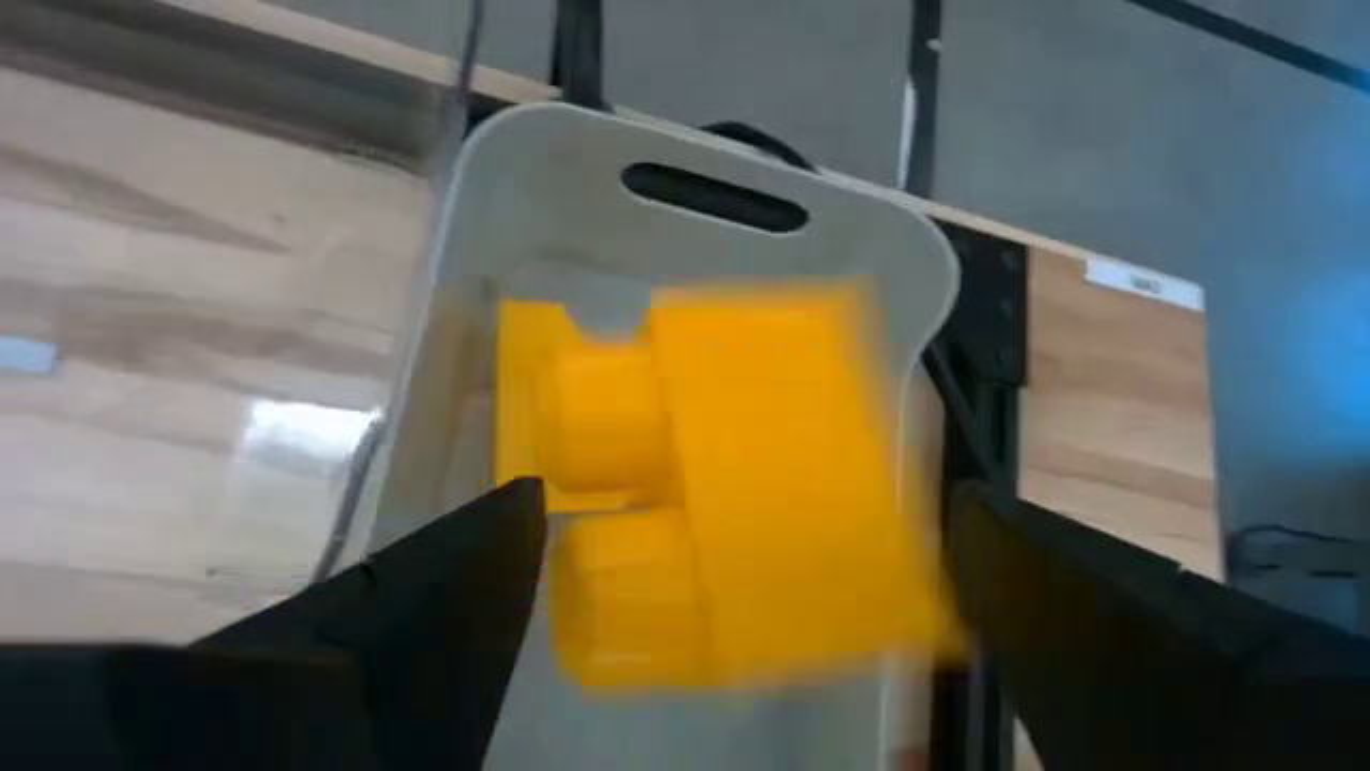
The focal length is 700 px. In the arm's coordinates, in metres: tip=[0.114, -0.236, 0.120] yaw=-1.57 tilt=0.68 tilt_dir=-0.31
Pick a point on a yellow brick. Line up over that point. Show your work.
Yellow brick: pixel (718, 489)
Going straight down, the gripper lands at: (728, 514)
Error right in the image ≈ -0.002 m
Error up in the image ≈ 0.004 m
Image right, in the arm's axes = (cos(yaw), sin(yaw)) = (cos(-1.57), sin(-1.57)) = (0.001, -1.000)
Image up, in the arm's axes = (-sin(yaw), cos(yaw)) = (1.000, 0.001)
Move = error right * image right + error up * image up = -0.002 * (0.001, -1.000) + 0.004 * (1.000, 0.001) = (0.004, 0.002) m
New position = tip + move = (0.114, -0.236) + (0.004, 0.002) = (0.118, -0.234) m
Length of the move = sqrt(0.004^2 + 0.002^2) = 0.004 m
Already lined up (within 0.02 m)? 0.004 < 0.02, so yes
